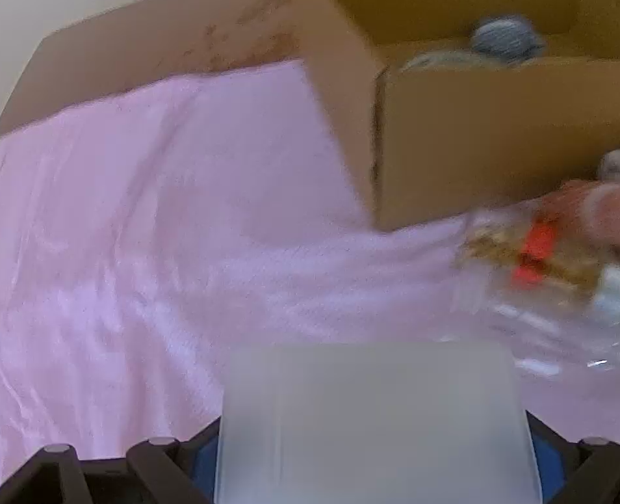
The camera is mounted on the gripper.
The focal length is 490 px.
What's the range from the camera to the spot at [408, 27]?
approximately 39.4 cm

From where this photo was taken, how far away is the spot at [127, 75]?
approximately 44.1 cm

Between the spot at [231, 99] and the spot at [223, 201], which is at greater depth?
the spot at [231, 99]

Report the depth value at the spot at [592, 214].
approximately 20.9 cm

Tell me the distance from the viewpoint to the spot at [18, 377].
approximately 23.6 cm

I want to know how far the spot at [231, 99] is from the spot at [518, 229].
approximately 25.7 cm

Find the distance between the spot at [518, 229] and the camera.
approximately 21.3 cm

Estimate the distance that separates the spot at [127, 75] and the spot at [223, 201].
approximately 24.1 cm

